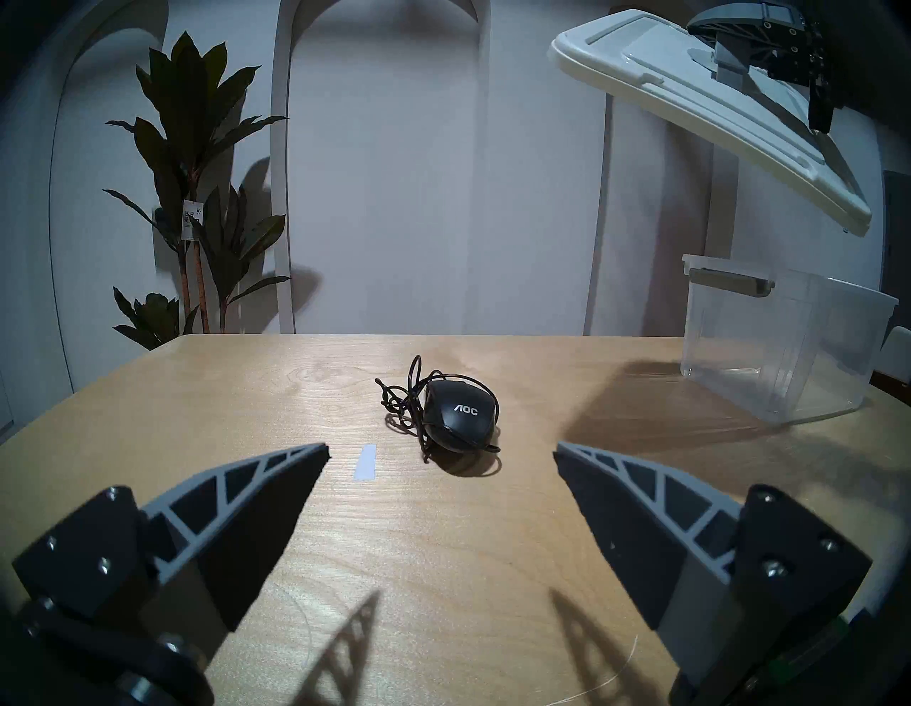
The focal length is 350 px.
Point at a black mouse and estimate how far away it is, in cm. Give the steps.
Pixel: (460, 412)
Endpoints: (422, 416), (496, 415)
Size in the image = √((496 - 422)² + (416 - 415)²) = 74 px
Physical size ≈ 5.4 cm
Depth = focal length × physical size / size in the image = 350 × 5.4 / 74 = 25.5 cm
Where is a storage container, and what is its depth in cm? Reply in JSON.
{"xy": [783, 342], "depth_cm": 29.0}
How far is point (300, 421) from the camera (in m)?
0.304
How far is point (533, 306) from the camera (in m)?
1.465
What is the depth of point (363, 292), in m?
1.527
